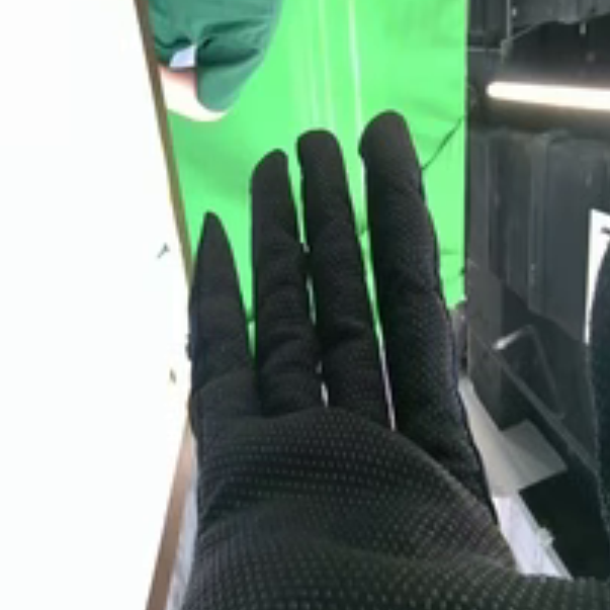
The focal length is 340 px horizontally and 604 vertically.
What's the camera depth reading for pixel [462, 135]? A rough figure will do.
1.4m
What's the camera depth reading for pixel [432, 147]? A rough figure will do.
1.4m
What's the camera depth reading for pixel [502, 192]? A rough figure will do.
2.3m
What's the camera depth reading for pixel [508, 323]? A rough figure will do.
2.5m
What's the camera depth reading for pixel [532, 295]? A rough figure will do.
2.2m
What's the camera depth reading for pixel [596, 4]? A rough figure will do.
1.7m
